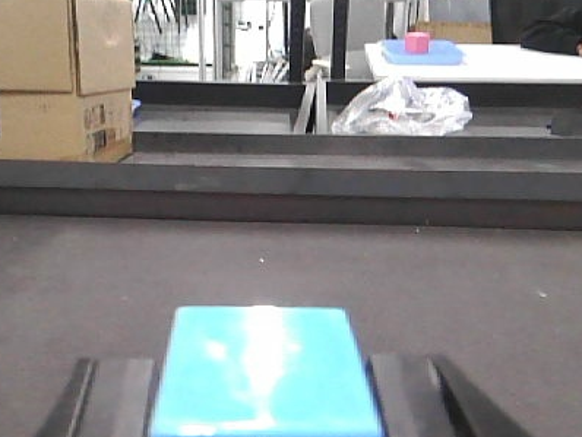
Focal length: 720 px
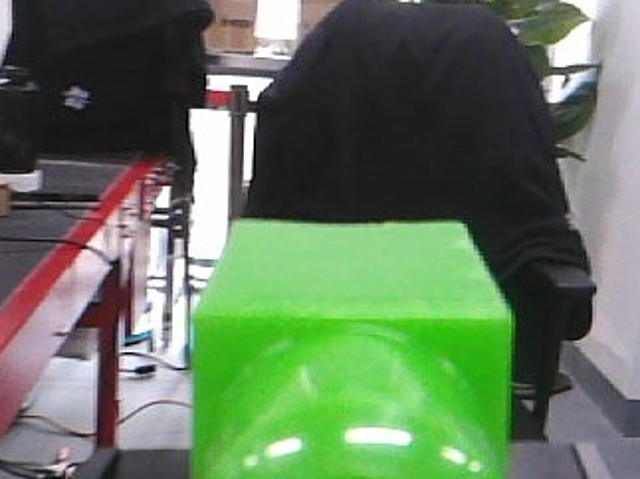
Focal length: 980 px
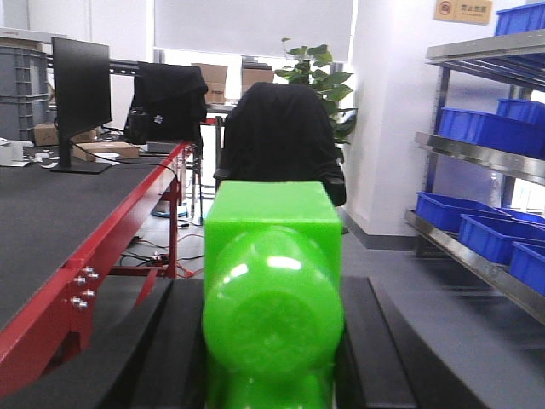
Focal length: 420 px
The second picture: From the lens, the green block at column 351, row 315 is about 0.094 meters away.
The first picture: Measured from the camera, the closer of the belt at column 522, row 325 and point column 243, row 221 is the belt at column 522, row 325.
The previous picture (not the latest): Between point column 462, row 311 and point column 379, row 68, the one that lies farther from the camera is point column 379, row 68.
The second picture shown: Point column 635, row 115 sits 2.715 meters from the camera.
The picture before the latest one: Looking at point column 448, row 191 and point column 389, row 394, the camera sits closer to point column 389, row 394.
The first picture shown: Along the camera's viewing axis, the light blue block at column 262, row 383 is 0.099 meters out.
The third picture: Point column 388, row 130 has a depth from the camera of 2.873 meters.
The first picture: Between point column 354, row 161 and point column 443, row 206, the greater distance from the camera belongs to point column 354, row 161.
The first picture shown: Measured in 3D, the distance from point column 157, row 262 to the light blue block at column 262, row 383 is 0.746 meters.
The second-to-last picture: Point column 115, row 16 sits 1.967 meters from the camera.
